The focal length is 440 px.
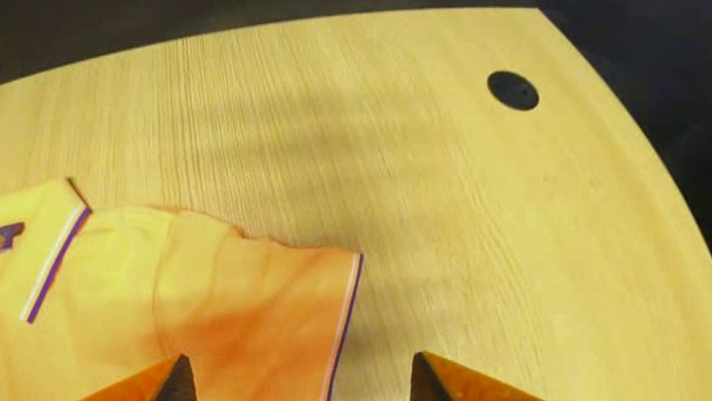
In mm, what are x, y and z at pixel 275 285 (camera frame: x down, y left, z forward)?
(60, 49, 257)

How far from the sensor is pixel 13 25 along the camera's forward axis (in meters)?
0.260

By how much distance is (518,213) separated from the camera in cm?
31.0

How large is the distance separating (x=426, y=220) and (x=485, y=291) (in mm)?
70

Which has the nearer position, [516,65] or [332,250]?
[332,250]

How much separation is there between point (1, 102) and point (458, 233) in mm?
447

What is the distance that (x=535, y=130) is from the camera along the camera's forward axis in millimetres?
351

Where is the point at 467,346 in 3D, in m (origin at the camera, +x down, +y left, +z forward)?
(0.107, -0.076, 0.259)

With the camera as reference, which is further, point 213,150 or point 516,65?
point 516,65

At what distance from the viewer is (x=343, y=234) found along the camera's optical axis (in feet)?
0.934

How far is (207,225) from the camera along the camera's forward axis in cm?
26.7

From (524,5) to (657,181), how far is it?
268 mm

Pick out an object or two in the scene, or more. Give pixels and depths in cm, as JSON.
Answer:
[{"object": "orange polo shirt", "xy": [65, 323], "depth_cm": 22.8}, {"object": "wooden table", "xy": [500, 229], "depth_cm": 30.2}]

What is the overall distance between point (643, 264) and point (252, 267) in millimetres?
316

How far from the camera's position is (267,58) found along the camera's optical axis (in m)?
0.358

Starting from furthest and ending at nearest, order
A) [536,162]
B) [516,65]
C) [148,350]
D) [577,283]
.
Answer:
[516,65] → [536,162] → [577,283] → [148,350]

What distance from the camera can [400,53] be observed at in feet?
1.224

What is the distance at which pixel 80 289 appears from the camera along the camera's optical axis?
24.0cm
